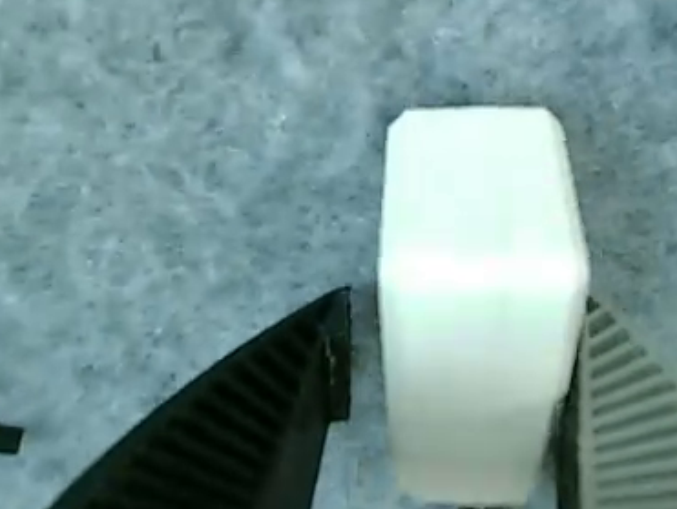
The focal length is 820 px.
Operator: The white corded block near (480, 238) — depth in mm? A rough figure will do. Tell me briefly.
Robot: I'd say 89 millimetres.
Operator: Pixel (68, 22) — depth in mm? A rough figure will do. Tell me briefly.
Robot: I'd say 95 millimetres.
Operator: Pixel (513, 225) — depth in mm? A rough figure will do. Tell me briefly.
Robot: I'd say 90 millimetres.
Operator: Pixel (252, 436) — depth in mm? A rough figure will do. Tell me briefly.
Robot: I'd say 99 millimetres.
Operator: Pixel (323, 68) — depth in mm? A rough figure will do. Tell me briefly.
Robot: I'd say 99 millimetres.
